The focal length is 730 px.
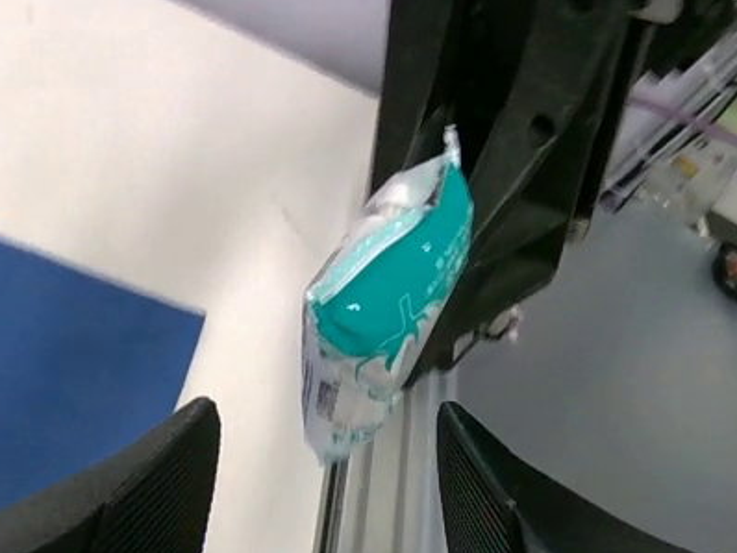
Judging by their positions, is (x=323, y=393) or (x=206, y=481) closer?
(x=206, y=481)

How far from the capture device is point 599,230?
0.864 metres

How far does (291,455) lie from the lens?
1.635ft

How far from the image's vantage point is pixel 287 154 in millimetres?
688

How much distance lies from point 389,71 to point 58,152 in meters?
0.426

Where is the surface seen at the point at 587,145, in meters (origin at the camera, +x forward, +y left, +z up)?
(0.219, -0.065, 0.039)

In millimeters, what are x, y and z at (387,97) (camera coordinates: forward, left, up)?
(219, -6, 53)

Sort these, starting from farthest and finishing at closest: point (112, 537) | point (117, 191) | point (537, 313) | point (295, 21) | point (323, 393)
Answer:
point (295, 21) > point (537, 313) > point (117, 191) > point (323, 393) > point (112, 537)

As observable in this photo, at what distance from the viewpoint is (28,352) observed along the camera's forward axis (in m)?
0.453

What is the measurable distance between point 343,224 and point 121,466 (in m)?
0.570

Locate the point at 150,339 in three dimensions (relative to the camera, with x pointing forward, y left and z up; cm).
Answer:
(49.9, 15.1, -4.4)

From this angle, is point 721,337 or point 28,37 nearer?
point 28,37

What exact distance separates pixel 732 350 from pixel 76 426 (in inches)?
28.92

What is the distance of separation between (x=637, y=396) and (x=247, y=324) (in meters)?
0.406

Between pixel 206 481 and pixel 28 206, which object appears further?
pixel 28 206

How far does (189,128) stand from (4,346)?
0.274m

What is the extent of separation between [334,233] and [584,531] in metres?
0.579

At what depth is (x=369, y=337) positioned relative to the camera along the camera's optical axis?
15.7 cm

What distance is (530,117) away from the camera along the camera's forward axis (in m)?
0.201

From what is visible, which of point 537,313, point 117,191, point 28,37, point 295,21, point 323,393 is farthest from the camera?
point 295,21

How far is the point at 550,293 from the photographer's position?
751 mm

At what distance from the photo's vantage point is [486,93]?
213 millimetres

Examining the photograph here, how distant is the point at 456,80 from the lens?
0.217m
